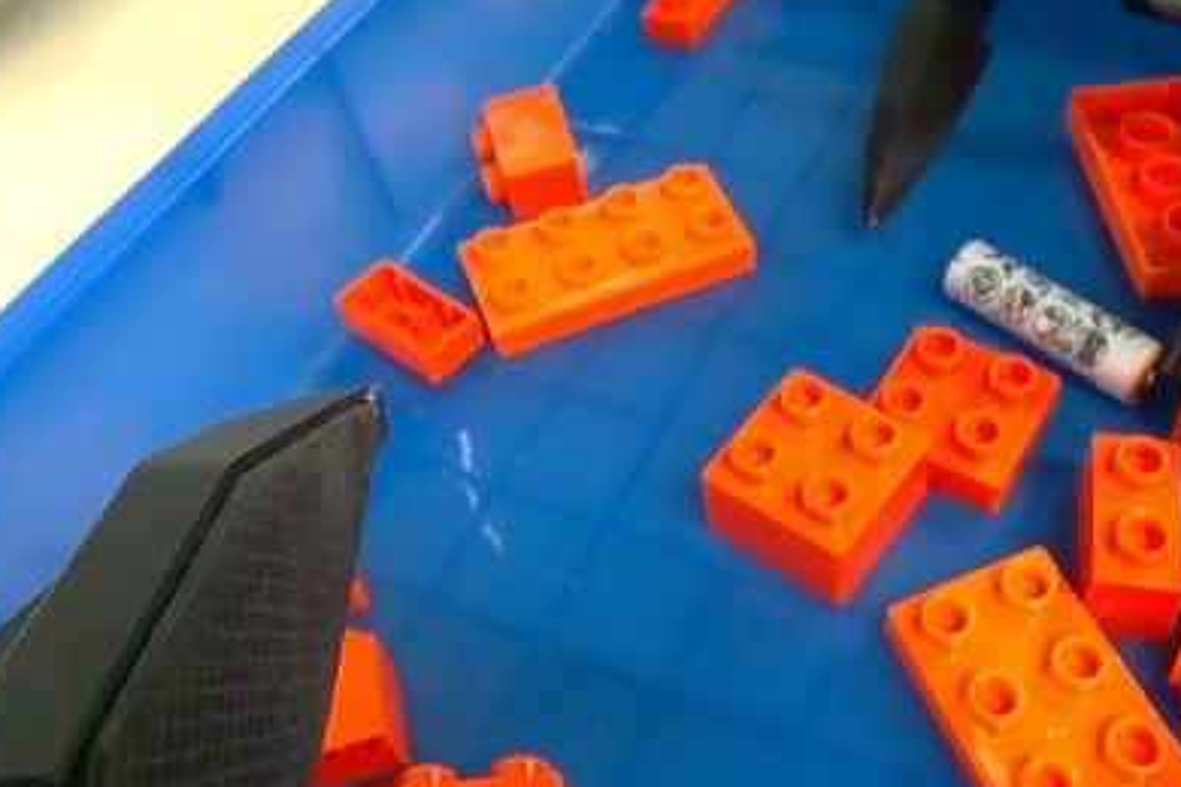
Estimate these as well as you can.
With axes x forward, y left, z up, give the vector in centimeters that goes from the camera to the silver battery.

(24.0, -6.2, 1.1)

